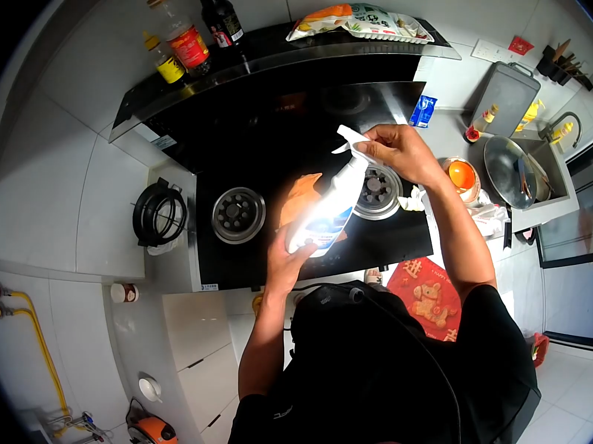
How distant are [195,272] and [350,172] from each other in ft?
2.37

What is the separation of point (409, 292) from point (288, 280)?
128.2cm

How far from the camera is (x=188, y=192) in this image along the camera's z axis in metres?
0.90

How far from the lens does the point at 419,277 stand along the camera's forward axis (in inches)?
54.37

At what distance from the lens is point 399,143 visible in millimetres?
298

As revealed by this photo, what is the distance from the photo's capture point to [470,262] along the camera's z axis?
30.8 centimetres

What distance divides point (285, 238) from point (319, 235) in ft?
0.23

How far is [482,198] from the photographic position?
678 millimetres

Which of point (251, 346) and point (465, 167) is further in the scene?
point (465, 167)

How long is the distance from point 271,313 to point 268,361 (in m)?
0.10

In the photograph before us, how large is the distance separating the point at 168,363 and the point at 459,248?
4.088 ft

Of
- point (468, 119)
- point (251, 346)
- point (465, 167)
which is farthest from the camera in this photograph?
point (468, 119)

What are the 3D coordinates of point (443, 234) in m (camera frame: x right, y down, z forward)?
(0.252, 0.020, 0.334)

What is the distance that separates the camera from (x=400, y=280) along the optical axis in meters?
1.42

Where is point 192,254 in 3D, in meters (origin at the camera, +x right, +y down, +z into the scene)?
(-0.414, 0.127, 0.832)

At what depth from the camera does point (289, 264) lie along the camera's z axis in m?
0.43

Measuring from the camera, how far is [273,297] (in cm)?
42.3

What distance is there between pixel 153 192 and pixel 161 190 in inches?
1.93

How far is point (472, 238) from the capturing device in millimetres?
304

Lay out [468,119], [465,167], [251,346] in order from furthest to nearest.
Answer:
[468,119]
[465,167]
[251,346]

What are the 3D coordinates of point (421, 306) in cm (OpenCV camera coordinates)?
(86.7, 59.6, 134.3)

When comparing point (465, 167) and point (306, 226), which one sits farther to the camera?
point (465, 167)
